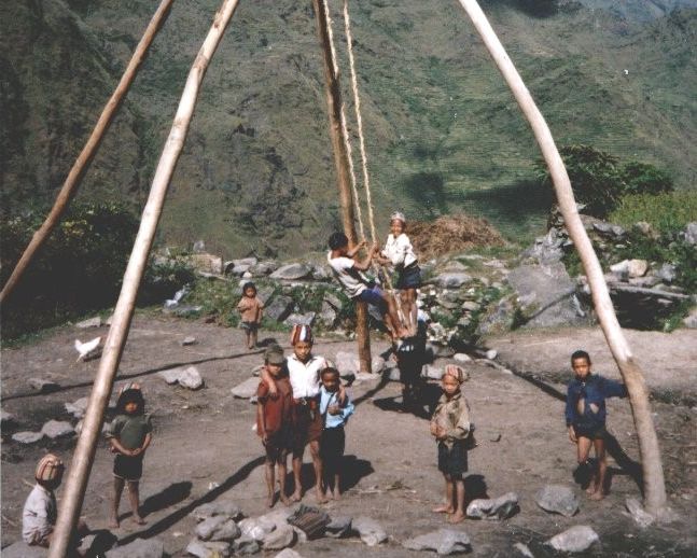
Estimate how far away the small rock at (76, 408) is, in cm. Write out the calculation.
Opposite edges: (64, 406), (87, 406)
True span ~ 30.4 cm
Span in pixels = 87 - 64 = 23 px
Focal length ~ 600 px
Distance from the camera = focal length * true span / span in pixels = 600 * 30.4 / 23 = 793.0 cm
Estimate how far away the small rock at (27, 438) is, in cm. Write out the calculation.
Opposite edges: (11, 437), (42, 437)
True span ~ 35.7 cm
Span in pixels = 42 - 11 = 31 px
Distance from the camera = focal length * true span / span in pixels = 600 * 35.7 / 31 = 691.0 cm
